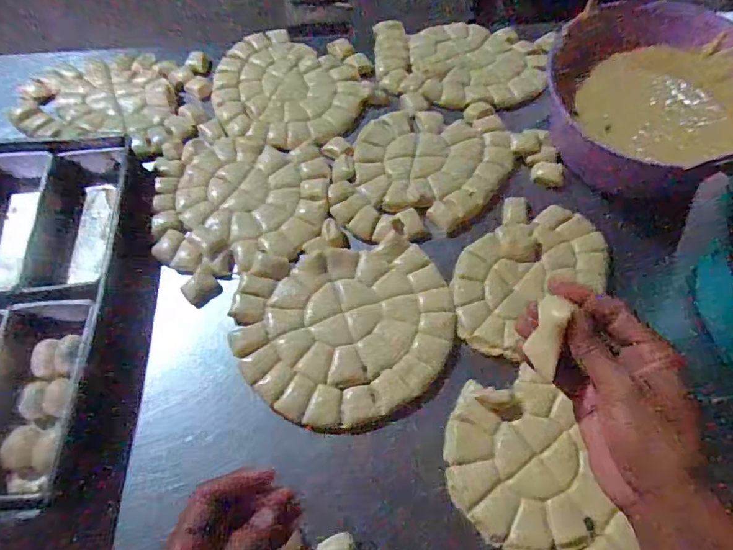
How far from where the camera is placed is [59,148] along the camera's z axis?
632mm

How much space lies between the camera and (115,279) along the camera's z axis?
551 millimetres

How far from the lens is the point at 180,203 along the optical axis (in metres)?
0.631

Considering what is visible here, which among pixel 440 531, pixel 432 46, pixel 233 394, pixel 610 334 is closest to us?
pixel 610 334

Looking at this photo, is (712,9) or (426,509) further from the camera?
(712,9)

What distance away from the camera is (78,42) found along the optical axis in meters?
0.850

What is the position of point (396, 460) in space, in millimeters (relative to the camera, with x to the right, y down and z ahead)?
(31, 188, 500)

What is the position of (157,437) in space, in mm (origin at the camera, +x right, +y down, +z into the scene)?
(-216, 167, 507)

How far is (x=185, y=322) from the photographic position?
57.5cm

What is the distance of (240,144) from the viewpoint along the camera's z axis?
2.244 ft

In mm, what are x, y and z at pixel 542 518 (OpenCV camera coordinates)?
(168, 233, 470)

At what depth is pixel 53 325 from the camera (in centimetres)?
55.3

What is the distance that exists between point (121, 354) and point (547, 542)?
1.555 feet

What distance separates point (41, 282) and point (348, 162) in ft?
1.317

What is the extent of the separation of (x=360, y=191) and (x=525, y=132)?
0.242 metres

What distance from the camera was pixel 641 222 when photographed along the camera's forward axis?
0.580 m

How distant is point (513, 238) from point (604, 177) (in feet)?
0.457

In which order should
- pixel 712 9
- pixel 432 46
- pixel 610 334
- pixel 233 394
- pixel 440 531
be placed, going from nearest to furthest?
pixel 610 334, pixel 440 531, pixel 233 394, pixel 712 9, pixel 432 46

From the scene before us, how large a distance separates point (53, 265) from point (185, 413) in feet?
0.846

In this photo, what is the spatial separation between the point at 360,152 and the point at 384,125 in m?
0.059

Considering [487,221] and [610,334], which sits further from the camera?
[487,221]

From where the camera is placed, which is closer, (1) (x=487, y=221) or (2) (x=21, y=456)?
(2) (x=21, y=456)

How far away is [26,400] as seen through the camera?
52.2 centimetres
